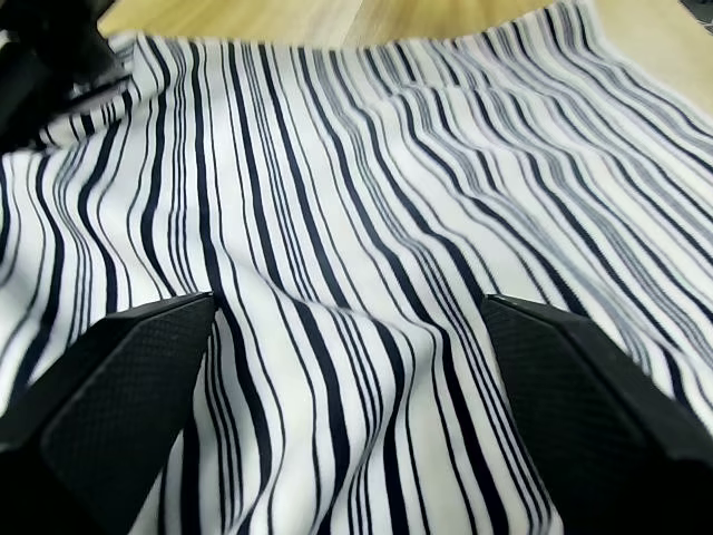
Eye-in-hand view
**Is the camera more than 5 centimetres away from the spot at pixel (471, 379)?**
yes

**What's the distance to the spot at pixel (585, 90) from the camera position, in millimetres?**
That's 180 millimetres.

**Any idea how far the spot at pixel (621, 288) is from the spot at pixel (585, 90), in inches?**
approx 5.1 inches

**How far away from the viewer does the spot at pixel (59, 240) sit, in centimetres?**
That's 11.5 centimetres.

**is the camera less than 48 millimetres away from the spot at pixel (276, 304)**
no

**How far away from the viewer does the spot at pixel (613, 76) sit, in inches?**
Maybe 7.3 inches.

